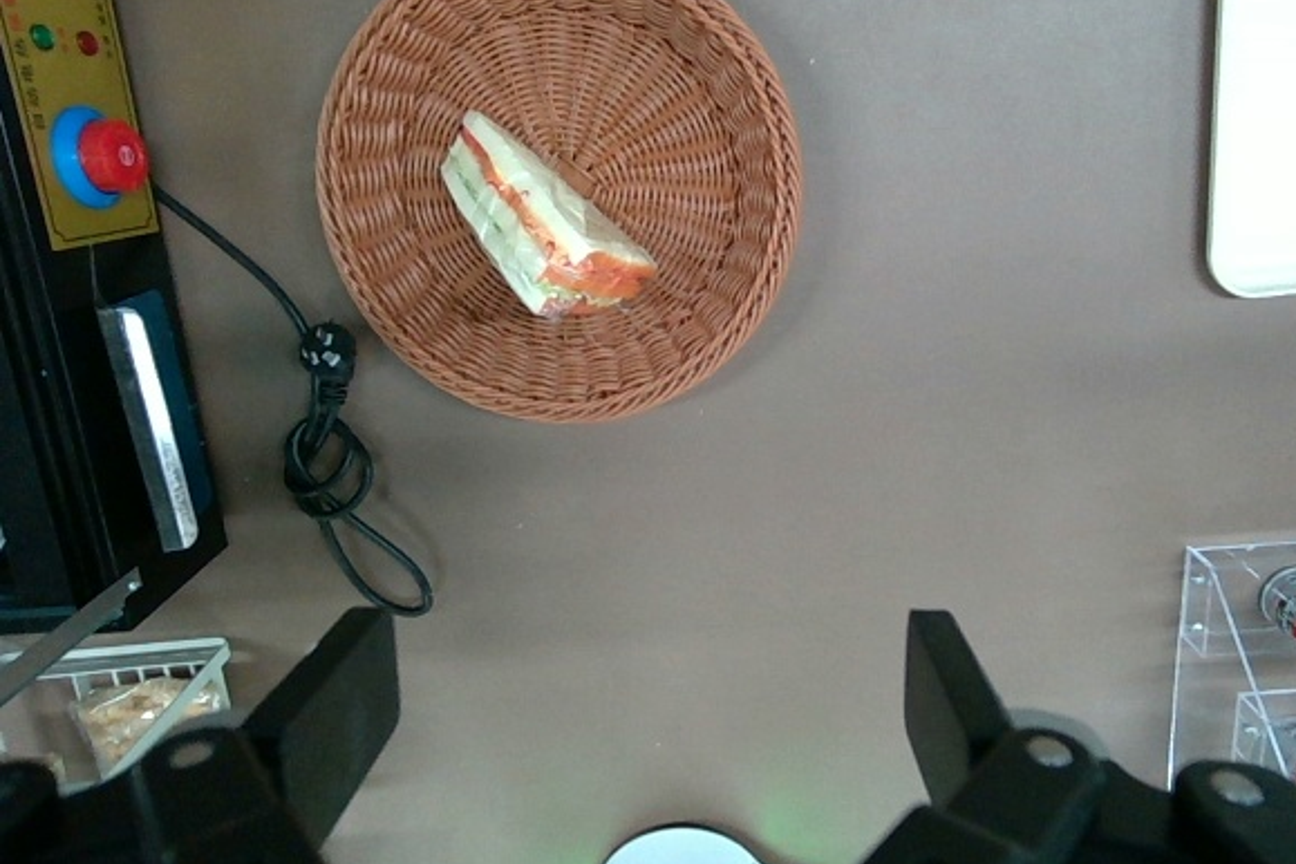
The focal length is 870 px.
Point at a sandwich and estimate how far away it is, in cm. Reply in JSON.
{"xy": [542, 218], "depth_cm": 47.7}
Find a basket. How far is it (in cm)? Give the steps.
Pixel: (670, 66)
Endpoints: (316, 176), (800, 176)
Apparent size = 800 - 316 = 484 px
Physical size ~ 29.0 cm
Depth = focal length * physical size / apparent size = 870 * 29.0 / 484 = 52.1 cm
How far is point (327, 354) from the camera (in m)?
0.572
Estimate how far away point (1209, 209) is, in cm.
58.4
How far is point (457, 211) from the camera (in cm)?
56.2
